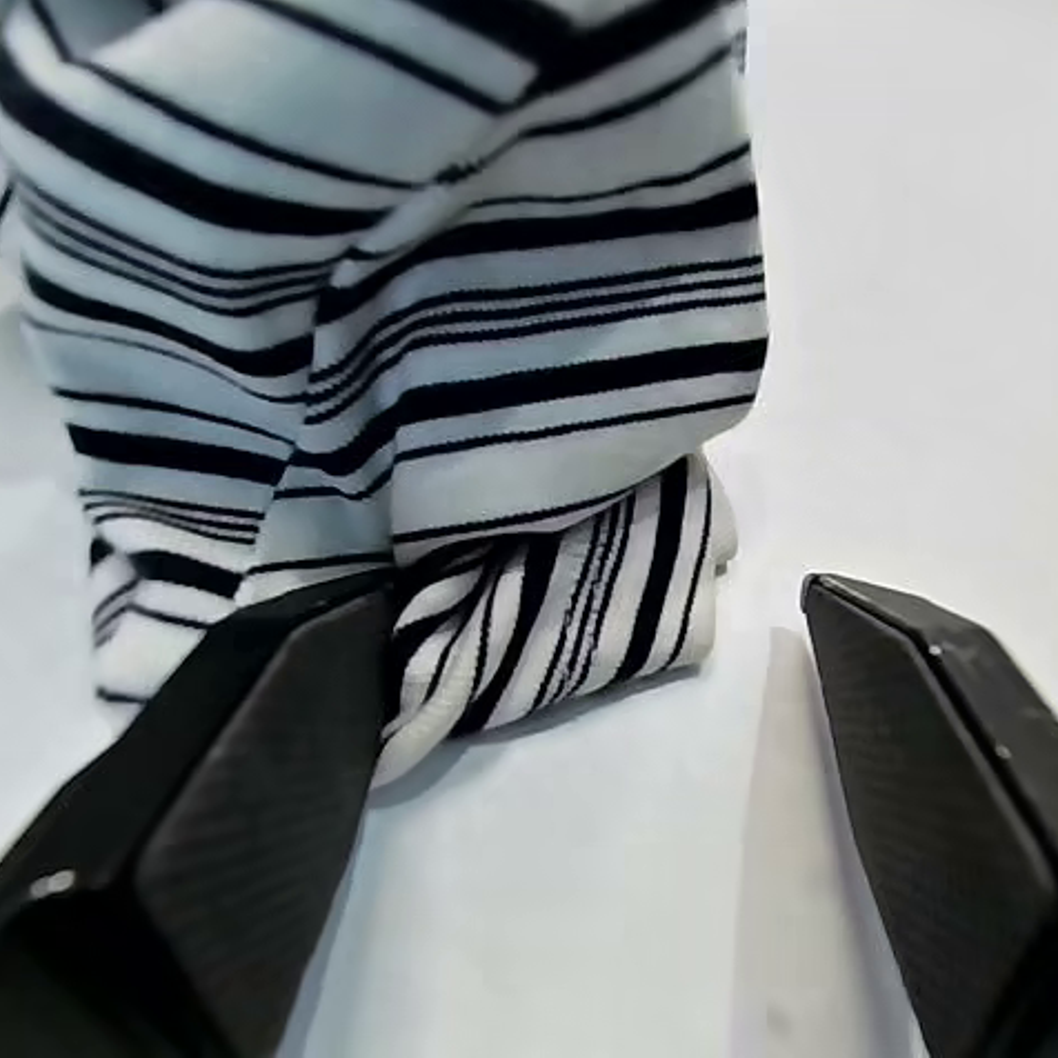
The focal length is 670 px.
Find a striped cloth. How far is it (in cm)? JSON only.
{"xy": [390, 270], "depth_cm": 7.4}
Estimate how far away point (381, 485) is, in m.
0.092
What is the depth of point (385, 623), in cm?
8.7
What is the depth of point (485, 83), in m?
0.061
